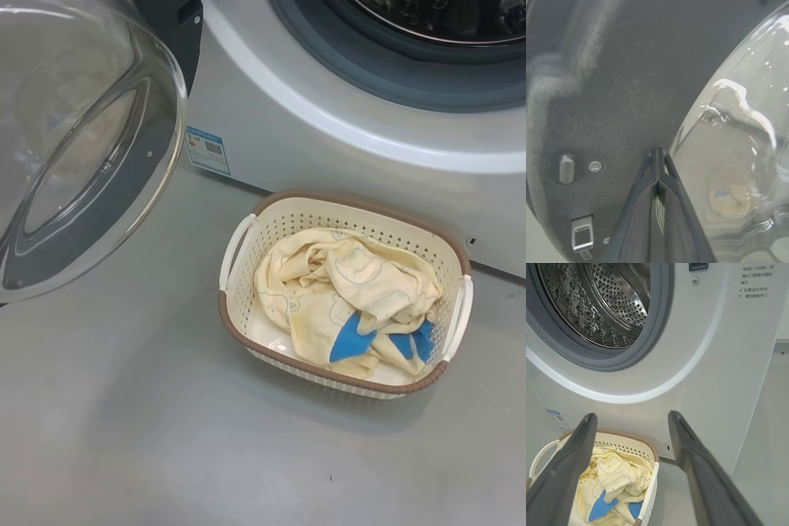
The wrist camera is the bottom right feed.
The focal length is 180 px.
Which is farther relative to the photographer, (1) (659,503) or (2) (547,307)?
(1) (659,503)

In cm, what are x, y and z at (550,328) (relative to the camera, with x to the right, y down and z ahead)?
(-22.5, -14.0, 35.6)

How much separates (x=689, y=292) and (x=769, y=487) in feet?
1.488

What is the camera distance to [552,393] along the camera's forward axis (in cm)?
46.8

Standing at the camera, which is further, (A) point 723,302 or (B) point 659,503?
(B) point 659,503

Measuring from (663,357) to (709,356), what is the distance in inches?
3.02

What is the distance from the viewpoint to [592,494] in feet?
1.272

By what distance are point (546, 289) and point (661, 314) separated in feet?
0.935

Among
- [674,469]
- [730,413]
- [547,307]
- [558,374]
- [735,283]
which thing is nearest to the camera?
[735,283]

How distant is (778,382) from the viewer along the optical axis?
0.706 m

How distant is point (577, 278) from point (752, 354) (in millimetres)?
569

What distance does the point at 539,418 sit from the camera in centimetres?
71.2

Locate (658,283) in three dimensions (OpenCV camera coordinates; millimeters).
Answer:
(1, -138, 225)

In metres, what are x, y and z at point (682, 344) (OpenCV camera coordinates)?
(0.036, -0.074, 0.273)

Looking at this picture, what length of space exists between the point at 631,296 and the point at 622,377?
352 mm

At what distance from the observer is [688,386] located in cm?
29.9

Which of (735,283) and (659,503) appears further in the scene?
(659,503)

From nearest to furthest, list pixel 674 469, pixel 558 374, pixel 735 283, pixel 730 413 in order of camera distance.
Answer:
pixel 735 283
pixel 730 413
pixel 558 374
pixel 674 469

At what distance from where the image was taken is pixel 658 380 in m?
0.333

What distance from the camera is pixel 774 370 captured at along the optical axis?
759 millimetres

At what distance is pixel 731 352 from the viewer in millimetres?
241

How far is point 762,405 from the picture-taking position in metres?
0.633

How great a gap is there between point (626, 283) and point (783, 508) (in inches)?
27.71
